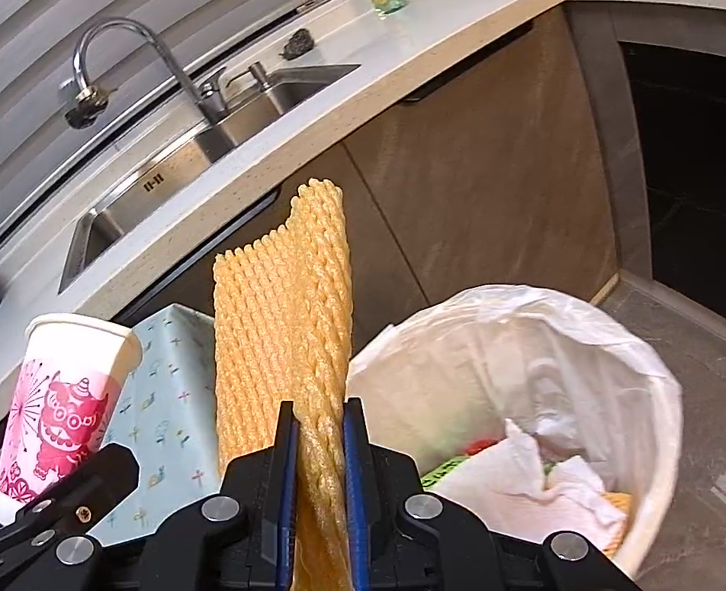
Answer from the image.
What's the range from the camera to the spot at (x=513, y=463)? Use inches. No need to be exact. Answer: 13 inches
The spot at (x=348, y=560) is it farther from camera than the spot at (x=133, y=515)? (Y/N) Answer: N
Tell me the distance from the camera to the spot at (x=695, y=119). Use inches. No need to be exact. Answer: 24 inches
How much distance separates the camera from the spot at (x=611, y=398)? Use inches. No need to be exact. Answer: 12 inches
